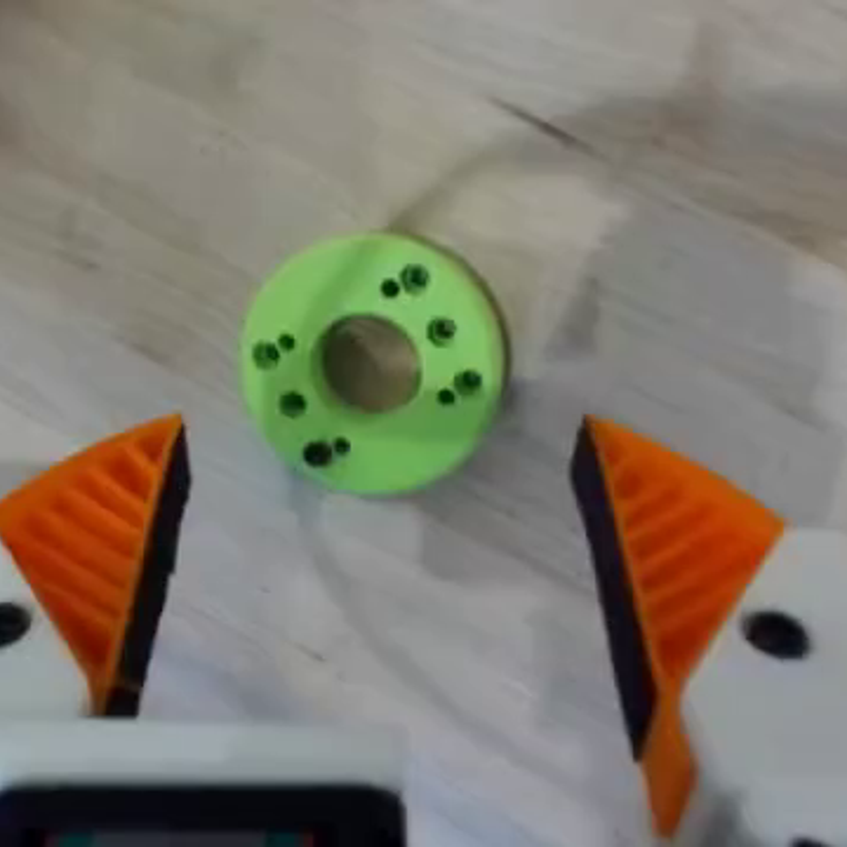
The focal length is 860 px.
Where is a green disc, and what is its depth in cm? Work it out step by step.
Location: (363, 278)
Edges: (241, 363), (504, 363)
Size in the image = 504 - 241 = 263 px
True size ≈ 8.9 cm
Depth = focal length · true size / size in the image = 860 · 8.9 / 263 = 29.1 cm
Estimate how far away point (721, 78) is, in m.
0.263
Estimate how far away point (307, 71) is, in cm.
29.0
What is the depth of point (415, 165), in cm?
28.8
